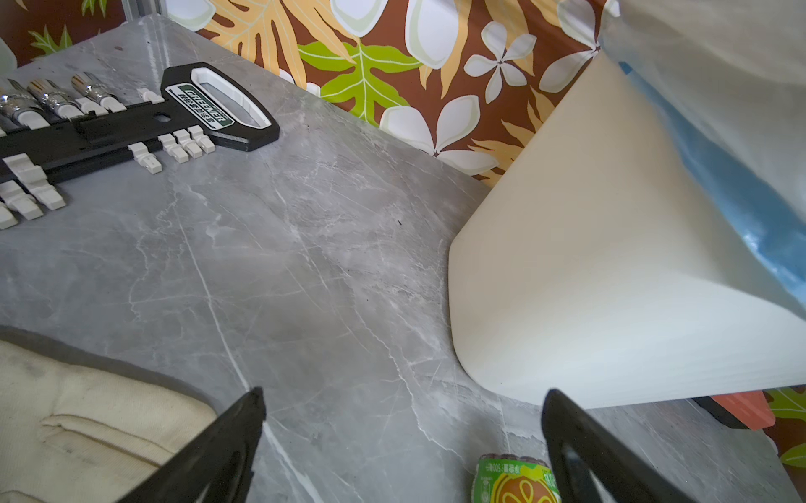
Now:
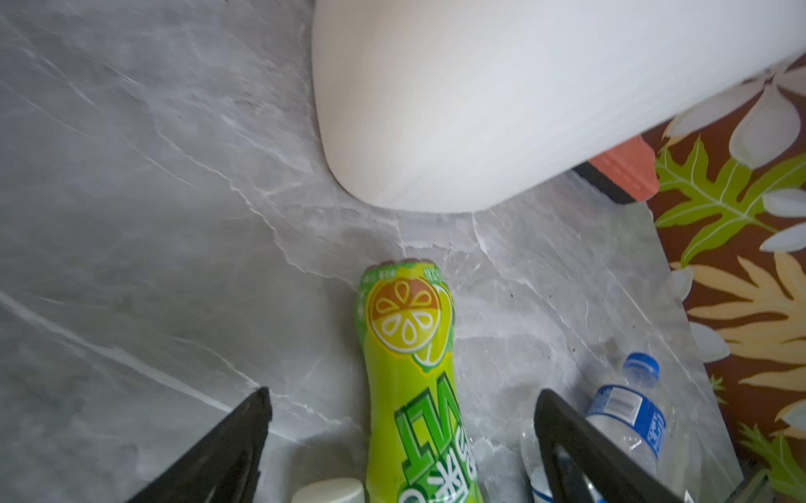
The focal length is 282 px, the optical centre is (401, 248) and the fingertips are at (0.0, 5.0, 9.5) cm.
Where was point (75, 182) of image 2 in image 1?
[310, 340]
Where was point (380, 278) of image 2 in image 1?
[505, 471]
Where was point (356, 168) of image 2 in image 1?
[483, 362]
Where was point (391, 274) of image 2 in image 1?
[515, 470]
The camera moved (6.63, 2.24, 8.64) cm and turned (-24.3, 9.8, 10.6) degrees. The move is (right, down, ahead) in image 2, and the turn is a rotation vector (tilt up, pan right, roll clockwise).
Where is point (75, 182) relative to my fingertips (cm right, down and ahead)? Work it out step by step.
Same point in image 1: (310, 340)
Lens distortion: small
Corrected for the turn = (310, 340) rotated by (24.3, -9.8, -10.6) degrees = (268, 239)
Disparity in x = 268 − 75 = 193 px
Pixels from centre = 268 − 401 = -133 px
Depth = (focal length × move right − pixels from centre × move ahead) ÷ disparity = (282 × 6.63 − (-133) × 8.64) ÷ 193 = (1869.66 − (-1149.12)) ÷ 193 = 3018.78 ÷ 193 = 15.6 cm
Right of the camera ≈ -18.1 cm
Down from the camera ≈ -3.4 cm
Offset = (right, down, depth) − fingertips = (-18.1, -3.4, 15.6) − (0.0, 5.0, 9.5) = (-18.1, -8.4, 6.1) cm
If I closed now, would that point be between the fingertips? no
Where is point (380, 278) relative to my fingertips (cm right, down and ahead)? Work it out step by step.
Same point in image 1: (505, 471)
Lens distortion: small
Corrected for the turn = (505, 471) rotated by (24.3, -9.8, -10.6) degrees = (460, 300)
Disparity in x = 460 − 380 = 80 px
Pixels from centre = 460 − 401 = 59 px
Depth = (focal length × move right − pixels from centre × move ahead) ÷ disparity = (282 × 6.63 − 59 × 8.64) ÷ 80 = (1869.66 − 509.76) ÷ 80 = 1359.9 ÷ 80 = 17.0 cm
Right of the camera = (x − centre x) × depth ÷ focal length = (380 − 401) × 17.0 ÷ 282 = -1.3 cm
Down from the camera = (y − centre y) × depth ÷ focal length = (278 − 248) × 17.0 ÷ 282 = 1.8 cm
Offset = (right, down, depth) − fingertips = (-1.3, 1.8, 17.0) − (0.0, 5.0, 9.5) = (-1.3, -3.2, 7.5) cm
If I closed now, would that point be between the fingertips? no
